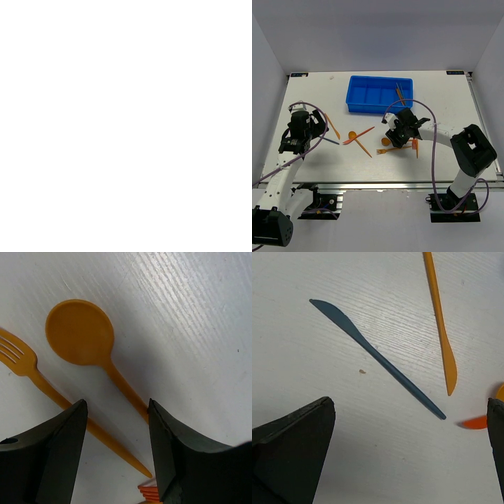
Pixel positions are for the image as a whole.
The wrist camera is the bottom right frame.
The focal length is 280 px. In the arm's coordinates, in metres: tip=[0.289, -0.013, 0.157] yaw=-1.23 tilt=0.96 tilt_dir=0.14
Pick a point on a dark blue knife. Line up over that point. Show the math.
Dark blue knife: pixel (377, 356)
Going straight down, the gripper lands at: (376, 395)
Error right in the image ~ 0.000 m
Error up in the image ~ 0.042 m
Image right, in the arm's axes = (cos(yaw), sin(yaw)) = (cos(-1.23), sin(-1.23)) = (0.334, -0.942)
Image up, in the arm's axes = (-sin(yaw), cos(yaw)) = (0.942, 0.334)
Move = error right * image right + error up * image up = 0.000 * (0.334, -0.942) + 0.042 * (0.942, 0.334) = (0.040, 0.014) m
Target = tip + move = (0.289, -0.013) + (0.040, 0.014) = (0.329, 0.001) m
Length of the move = sqrt(0.040**2 + 0.014**2) = 0.042 m
Lined up before the move (within 0.02 m)? 0.042 >= 0.02, so no
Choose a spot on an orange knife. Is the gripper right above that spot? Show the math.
Orange knife: pixel (439, 314)
Going straight down, the gripper lands at: (376, 395)
Error right in the image ~ 0.068 m
Error up in the image ~ 0.090 m
Image right, in the arm's axes = (cos(yaw), sin(yaw)) = (cos(-1.23), sin(-1.23)) = (0.334, -0.942)
Image up, in the arm's axes = (-sin(yaw), cos(yaw)) = (0.942, 0.334)
Move = error right * image right + error up * image up = 0.068 * (0.334, -0.942) + 0.090 * (0.942, 0.334) = (0.107, -0.034) m
Target = tip + move = (0.289, -0.013) + (0.107, -0.034) = (0.396, -0.047) m
Length of the move = sqrt(0.107**2 + (-0.034)**2) = 0.112 m
Lined up (within 0.02 m)? 0.112 >= 0.02, so no
